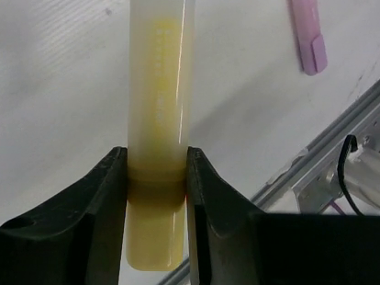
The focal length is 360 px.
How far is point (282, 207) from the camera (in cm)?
44.5
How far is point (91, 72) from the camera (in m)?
0.235
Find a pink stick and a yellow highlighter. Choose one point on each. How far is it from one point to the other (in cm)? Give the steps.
Pink stick: at (306, 13), depth ~ 31.8 cm
Yellow highlighter: at (162, 119), depth ~ 12.8 cm
Offset across the image ~ 15.4 cm
Depth offset = 31.8 - 12.8 = 19.0 cm
Straight-line distance = sqrt(offset across the image**2 + depth offset**2) = sqrt(15.4**2 + 19.0**2) = 24.5 cm
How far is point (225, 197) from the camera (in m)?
0.090
